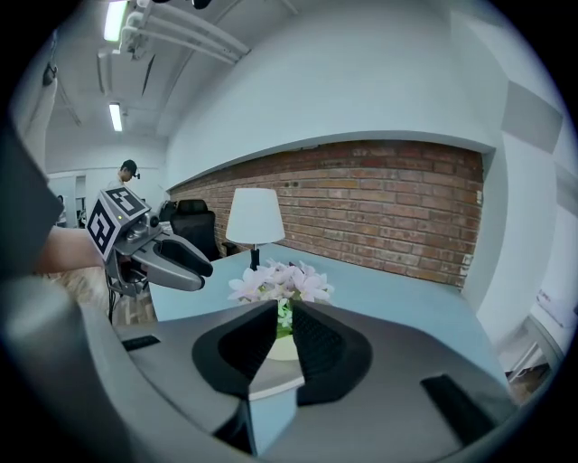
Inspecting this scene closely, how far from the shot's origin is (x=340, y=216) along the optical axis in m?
0.713

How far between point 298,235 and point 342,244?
28.9cm

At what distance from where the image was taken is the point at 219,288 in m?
0.474

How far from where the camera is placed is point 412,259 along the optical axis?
510 mm

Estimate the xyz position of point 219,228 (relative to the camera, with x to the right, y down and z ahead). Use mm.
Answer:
(-817, -25, 1515)

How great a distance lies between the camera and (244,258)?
73.1cm

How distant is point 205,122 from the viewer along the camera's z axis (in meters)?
1.277

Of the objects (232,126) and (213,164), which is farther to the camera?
(213,164)

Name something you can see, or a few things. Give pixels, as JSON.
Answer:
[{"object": "flower", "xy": [280, 283]}]

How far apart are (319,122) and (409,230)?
66.6 centimetres

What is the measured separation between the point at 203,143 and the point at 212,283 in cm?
166.2

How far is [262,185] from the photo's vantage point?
101.9cm

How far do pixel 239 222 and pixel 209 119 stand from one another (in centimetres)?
166.4

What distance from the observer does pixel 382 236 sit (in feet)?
1.926

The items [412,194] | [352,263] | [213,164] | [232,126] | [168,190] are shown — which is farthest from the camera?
[168,190]

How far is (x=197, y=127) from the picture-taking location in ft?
4.738

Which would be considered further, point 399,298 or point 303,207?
point 303,207

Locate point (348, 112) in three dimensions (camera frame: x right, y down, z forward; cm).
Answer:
(26.4, -51.8, 46.1)
